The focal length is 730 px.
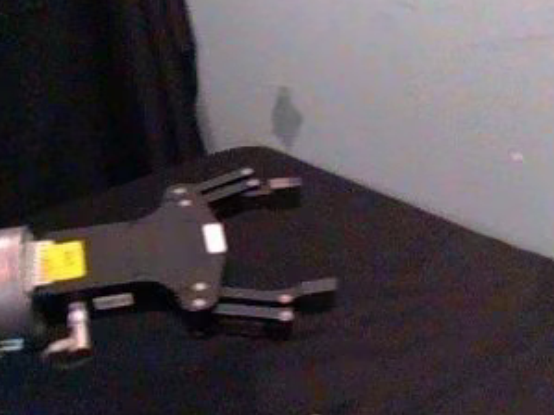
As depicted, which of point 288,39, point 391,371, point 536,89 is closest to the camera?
point 391,371

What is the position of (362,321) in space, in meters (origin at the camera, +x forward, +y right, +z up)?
(0.524, 0.062, -0.083)

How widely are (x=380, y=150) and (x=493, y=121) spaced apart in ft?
0.508

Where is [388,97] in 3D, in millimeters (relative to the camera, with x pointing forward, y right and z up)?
(673, 101, 100)

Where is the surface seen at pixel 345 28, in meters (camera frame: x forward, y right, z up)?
(0.690, 0.064, 0.166)

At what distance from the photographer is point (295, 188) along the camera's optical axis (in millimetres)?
406

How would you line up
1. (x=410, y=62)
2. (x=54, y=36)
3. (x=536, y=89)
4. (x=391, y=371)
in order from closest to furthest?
1. (x=391, y=371)
2. (x=536, y=89)
3. (x=410, y=62)
4. (x=54, y=36)

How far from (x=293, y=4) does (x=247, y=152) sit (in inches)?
7.89

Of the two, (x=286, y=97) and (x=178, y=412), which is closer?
(x=178, y=412)

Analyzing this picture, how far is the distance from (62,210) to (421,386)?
1.651ft

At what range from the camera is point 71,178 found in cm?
99.6

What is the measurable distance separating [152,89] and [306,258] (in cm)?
44.5

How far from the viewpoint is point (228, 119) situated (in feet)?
3.188

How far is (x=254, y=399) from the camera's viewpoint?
0.459 m

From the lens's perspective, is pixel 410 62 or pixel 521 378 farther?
pixel 410 62

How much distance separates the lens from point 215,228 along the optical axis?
379mm

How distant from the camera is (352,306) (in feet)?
1.778

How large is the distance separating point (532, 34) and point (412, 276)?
19.6 centimetres

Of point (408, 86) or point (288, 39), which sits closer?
point (408, 86)

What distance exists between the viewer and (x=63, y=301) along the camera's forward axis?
354 mm

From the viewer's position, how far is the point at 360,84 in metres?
0.702

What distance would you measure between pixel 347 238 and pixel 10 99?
51.3cm

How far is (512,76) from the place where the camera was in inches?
21.29
